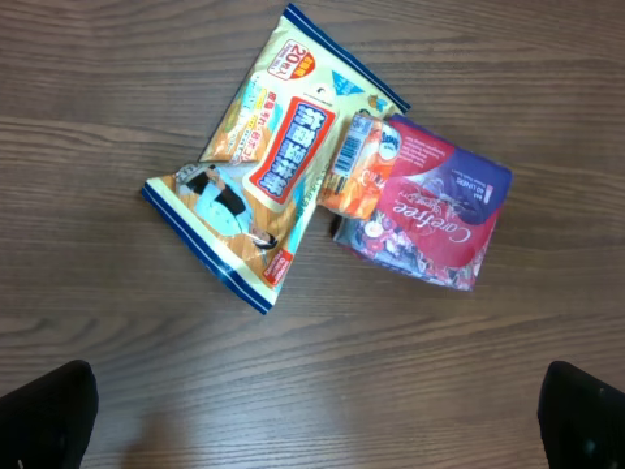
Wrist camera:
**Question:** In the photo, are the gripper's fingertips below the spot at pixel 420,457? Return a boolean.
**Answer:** false

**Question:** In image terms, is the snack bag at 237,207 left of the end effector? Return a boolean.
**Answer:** true

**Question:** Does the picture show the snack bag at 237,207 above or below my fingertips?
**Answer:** above

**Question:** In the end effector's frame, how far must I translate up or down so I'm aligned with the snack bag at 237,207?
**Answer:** down 5.5 cm

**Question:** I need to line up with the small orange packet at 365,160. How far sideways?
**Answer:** right 4.1 cm

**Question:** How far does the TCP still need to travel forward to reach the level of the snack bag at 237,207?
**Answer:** approximately 23.9 cm

